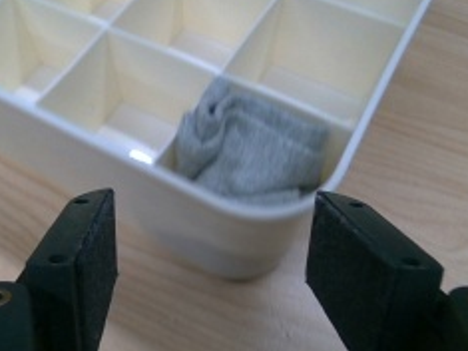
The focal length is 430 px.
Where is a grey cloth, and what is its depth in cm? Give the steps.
Location: (251, 154)
Endpoints: (181, 119), (319, 177)
Size in the image = √((319 - 181)² + (177 - 119)²) = 150 px
Actual size ≈ 5.8 cm
Depth = focal length × actual size / size in the image = 430 × 5.8 / 150 = 16.6 cm
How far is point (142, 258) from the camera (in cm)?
19.1
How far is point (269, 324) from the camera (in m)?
0.176
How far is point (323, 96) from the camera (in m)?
0.227
